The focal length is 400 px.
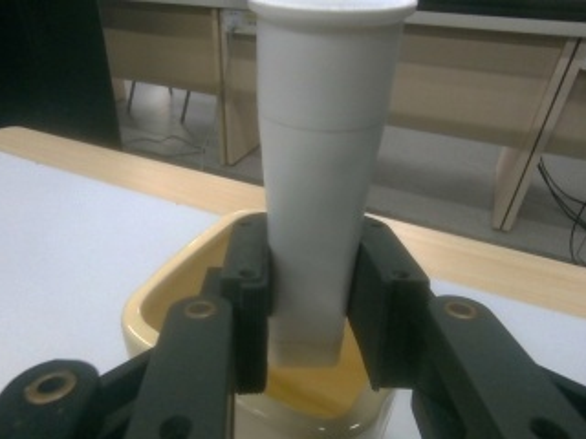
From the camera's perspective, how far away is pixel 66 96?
124.6 centimetres

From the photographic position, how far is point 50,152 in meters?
0.50

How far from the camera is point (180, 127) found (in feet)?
7.47

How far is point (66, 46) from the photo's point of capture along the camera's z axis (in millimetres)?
1187

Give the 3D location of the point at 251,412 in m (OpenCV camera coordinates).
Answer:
(-0.010, 0.048, 0.098)

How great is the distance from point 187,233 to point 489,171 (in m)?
2.10

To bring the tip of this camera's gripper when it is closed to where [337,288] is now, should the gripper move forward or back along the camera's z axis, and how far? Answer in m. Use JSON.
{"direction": "back", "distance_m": 0.024}

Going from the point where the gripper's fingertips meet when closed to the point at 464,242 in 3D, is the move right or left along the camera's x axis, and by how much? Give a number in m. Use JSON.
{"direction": "right", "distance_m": 0.161}

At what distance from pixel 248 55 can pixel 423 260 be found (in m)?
1.42

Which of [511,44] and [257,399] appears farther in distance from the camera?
[511,44]

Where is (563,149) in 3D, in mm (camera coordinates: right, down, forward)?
(914, -239, 1396)

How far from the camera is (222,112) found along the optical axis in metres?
1.73

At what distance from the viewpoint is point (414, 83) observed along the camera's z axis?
4.798 feet

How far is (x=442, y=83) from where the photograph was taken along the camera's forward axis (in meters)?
1.43

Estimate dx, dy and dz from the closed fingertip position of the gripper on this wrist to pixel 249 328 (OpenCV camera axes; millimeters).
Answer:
(-10, 14, -39)

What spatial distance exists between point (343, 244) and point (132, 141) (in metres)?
2.25

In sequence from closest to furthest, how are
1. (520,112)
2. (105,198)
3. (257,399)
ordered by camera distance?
(257,399), (105,198), (520,112)

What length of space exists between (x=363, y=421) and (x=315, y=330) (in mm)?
22

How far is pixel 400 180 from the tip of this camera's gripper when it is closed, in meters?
1.95

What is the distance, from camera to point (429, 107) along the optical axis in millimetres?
1498

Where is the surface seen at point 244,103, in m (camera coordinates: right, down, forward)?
(-0.212, -0.503, 1.714)

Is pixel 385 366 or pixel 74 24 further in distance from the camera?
pixel 74 24

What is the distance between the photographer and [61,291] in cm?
27.7

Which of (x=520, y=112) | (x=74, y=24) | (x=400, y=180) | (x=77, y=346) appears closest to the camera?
(x=77, y=346)

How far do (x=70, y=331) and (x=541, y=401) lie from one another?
267mm

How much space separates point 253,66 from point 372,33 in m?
1.65

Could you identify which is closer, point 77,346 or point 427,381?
point 427,381
